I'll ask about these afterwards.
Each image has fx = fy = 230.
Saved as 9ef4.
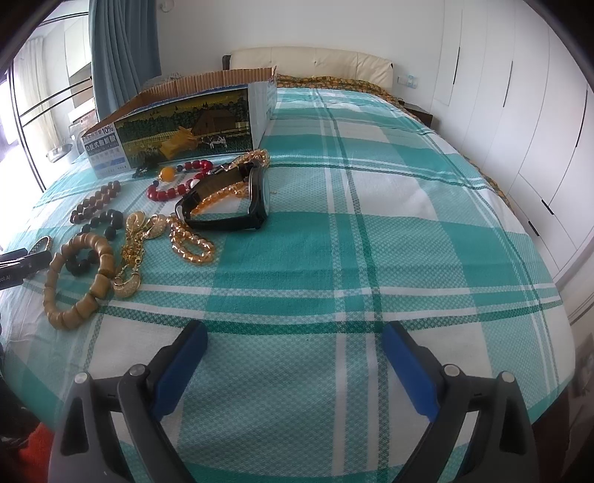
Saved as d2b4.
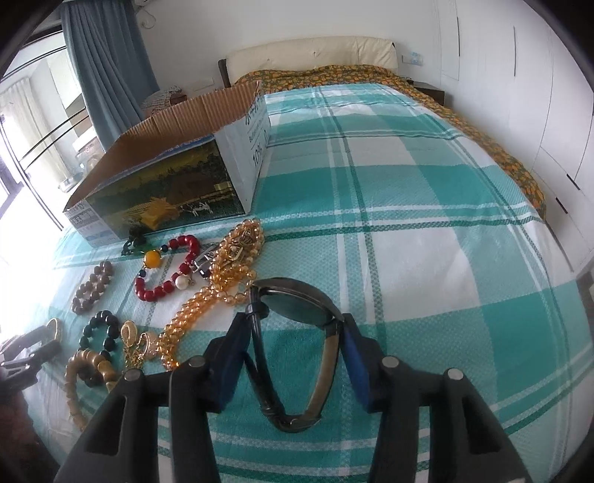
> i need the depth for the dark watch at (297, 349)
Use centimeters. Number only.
12.9
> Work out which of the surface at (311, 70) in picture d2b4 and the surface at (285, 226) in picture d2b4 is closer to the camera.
surface at (285, 226) in picture d2b4
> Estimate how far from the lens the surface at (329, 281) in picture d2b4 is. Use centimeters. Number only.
15.3
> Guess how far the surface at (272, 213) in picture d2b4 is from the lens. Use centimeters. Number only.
20.6
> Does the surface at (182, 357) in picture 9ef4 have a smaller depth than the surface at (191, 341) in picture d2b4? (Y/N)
Y
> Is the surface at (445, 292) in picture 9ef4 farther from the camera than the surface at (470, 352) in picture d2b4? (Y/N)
Y
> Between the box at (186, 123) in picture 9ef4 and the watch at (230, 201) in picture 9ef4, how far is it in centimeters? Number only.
12.7
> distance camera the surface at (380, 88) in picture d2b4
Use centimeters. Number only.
46.5
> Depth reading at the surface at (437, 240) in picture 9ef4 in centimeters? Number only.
15.5
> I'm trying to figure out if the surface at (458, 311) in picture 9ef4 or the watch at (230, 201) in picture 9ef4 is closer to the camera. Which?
surface at (458, 311) in picture 9ef4
